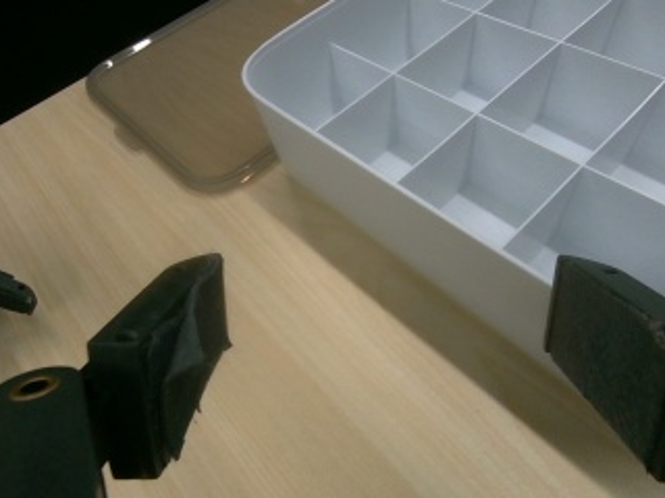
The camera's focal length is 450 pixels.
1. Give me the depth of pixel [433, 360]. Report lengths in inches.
approximately 9 inches
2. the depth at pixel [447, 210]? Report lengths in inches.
approximately 11 inches
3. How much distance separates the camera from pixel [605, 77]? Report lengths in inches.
approximately 10 inches
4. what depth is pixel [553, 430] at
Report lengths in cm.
approximately 20 centimetres
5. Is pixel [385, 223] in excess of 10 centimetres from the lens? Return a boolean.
true
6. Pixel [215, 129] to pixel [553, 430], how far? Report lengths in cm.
approximately 31 centimetres
